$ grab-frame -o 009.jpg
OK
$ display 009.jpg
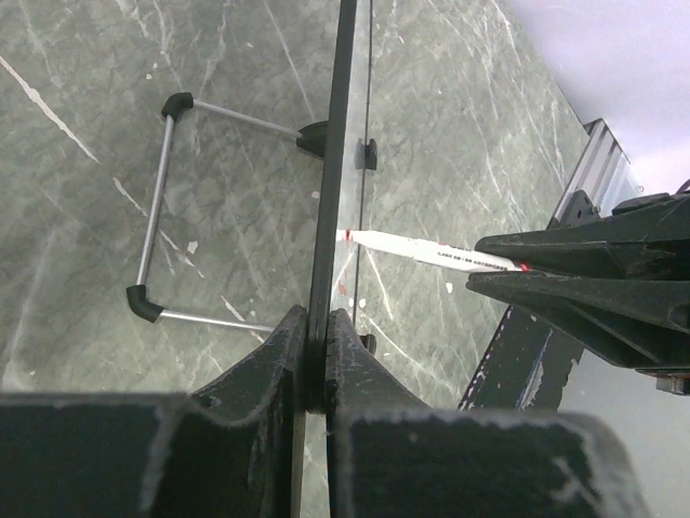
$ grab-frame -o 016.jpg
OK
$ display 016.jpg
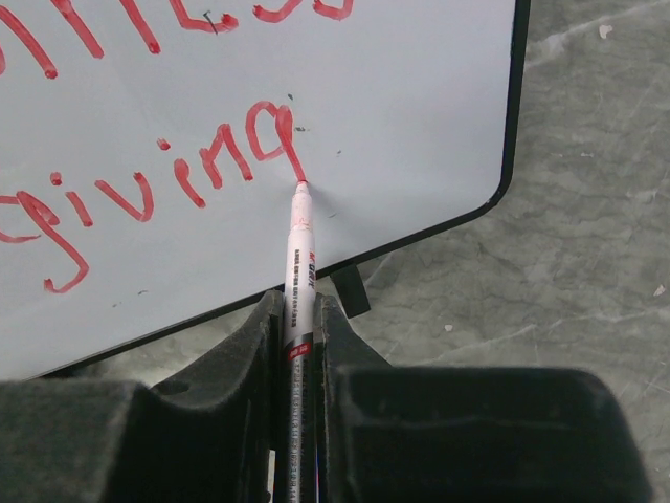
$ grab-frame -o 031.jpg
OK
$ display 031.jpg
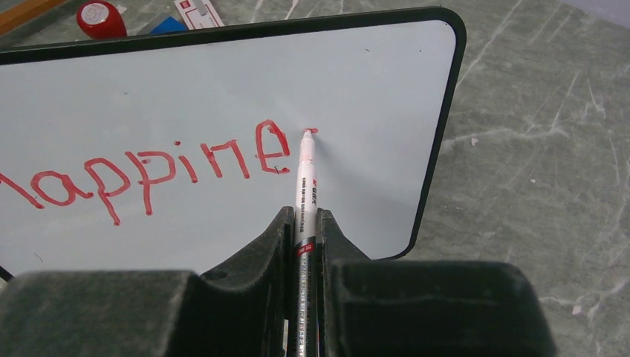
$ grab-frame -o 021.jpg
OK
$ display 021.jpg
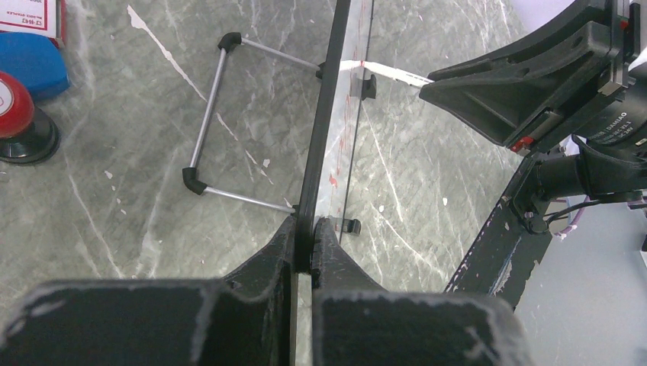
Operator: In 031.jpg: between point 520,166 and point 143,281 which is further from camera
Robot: point 520,166
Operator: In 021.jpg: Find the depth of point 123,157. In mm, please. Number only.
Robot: 256
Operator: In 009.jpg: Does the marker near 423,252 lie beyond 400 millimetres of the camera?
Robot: no
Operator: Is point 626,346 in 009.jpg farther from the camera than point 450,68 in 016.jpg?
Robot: yes
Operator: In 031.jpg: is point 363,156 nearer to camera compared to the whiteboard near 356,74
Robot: no
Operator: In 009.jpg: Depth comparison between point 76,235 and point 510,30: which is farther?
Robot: point 510,30
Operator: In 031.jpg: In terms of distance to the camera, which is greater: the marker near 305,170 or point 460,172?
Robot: point 460,172
